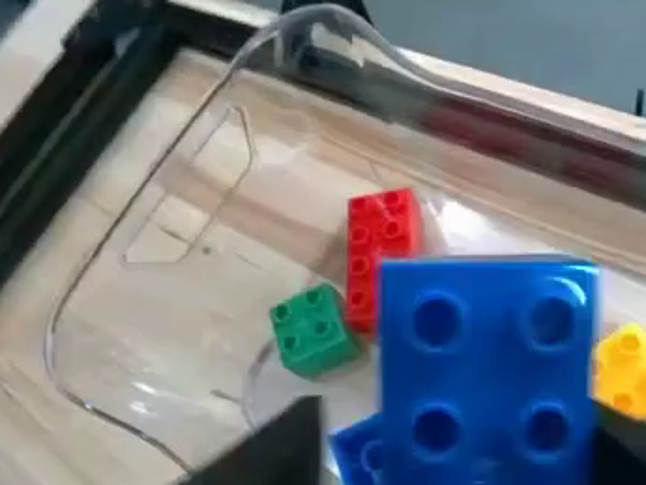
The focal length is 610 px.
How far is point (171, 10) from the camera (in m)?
0.41
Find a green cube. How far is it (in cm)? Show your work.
Location: (317, 343)
Edge pixels: (296, 294), (328, 370)
Size in pixels = sqrt((328 - 296)^2 + (370 - 294)^2) = 82 px
Actual size ≈ 3.9 cm
Distance = focal length * actual size / size in pixels = 610 * 3.9 / 82 = 29.0 cm
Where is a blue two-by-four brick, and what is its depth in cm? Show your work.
Location: (484, 321)
Edge pixels: (382, 455), (588, 455)
Size in pixels = 588 - 382 = 206 px
Actual size ≈ 3.0 cm
Distance = focal length * actual size / size in pixels = 610 * 3.0 / 206 = 8.9 cm
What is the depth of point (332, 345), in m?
0.28
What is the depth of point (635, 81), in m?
1.33
